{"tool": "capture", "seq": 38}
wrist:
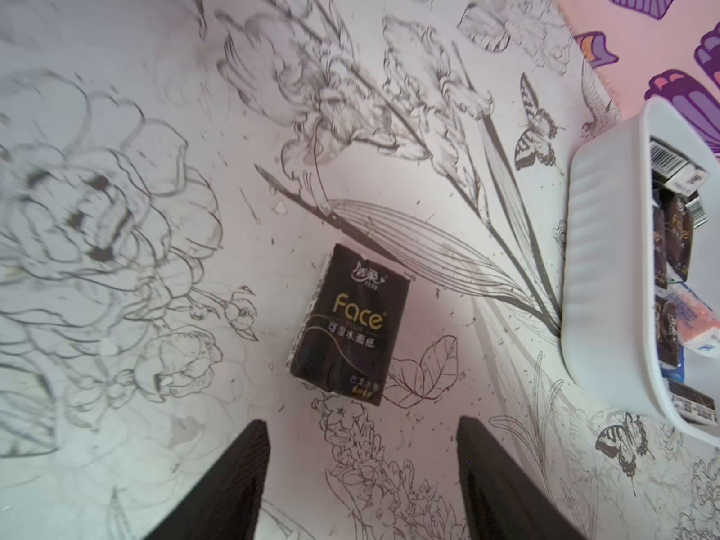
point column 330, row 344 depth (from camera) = 13.9 centimetres
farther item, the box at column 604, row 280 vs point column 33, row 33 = the box at column 604, row 280
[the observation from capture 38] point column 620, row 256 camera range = 21.2 centimetres
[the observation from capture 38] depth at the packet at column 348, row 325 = 14.5 centimetres
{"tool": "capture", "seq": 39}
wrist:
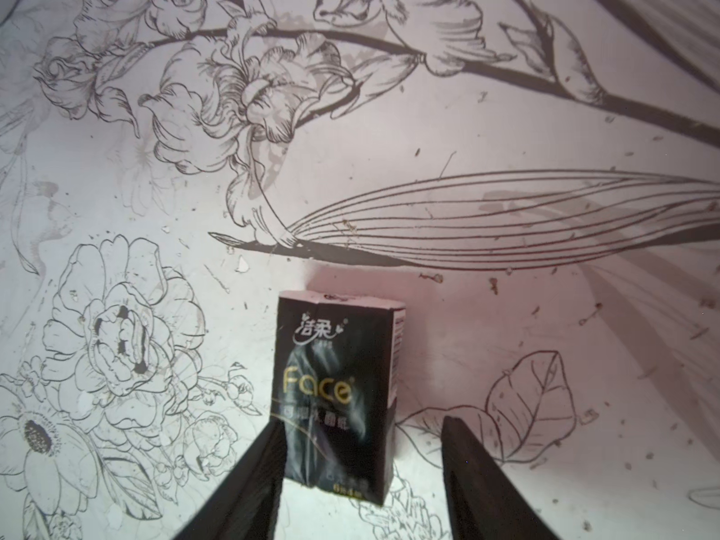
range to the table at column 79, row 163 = 17.3 centimetres
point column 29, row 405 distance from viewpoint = 18.0 centimetres
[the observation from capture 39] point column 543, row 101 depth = 11.2 centimetres
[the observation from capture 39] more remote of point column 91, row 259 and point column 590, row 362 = point column 91, row 259
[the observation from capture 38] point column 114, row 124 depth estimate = 13.6 centimetres
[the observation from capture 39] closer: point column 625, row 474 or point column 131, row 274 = point column 625, row 474
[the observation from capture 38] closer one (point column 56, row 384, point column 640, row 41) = point column 56, row 384
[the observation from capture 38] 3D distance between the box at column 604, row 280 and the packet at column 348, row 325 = 19.9 centimetres
